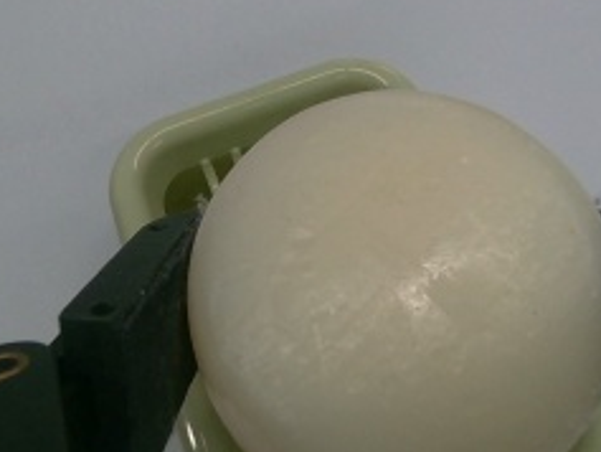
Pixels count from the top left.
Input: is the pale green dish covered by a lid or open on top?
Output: open on top
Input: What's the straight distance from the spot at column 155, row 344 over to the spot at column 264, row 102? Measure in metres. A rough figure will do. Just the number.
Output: 0.09
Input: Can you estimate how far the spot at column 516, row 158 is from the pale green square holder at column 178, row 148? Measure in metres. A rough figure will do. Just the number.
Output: 0.09
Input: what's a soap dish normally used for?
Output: it holds a bar of soap and lets the water drain off it.
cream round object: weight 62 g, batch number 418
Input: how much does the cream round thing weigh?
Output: 62 g
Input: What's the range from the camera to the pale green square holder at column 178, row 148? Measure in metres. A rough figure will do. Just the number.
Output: 0.14
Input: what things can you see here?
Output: a big cream-coloured round object, a pale green dish, a dark green gripper, a plain pale surface
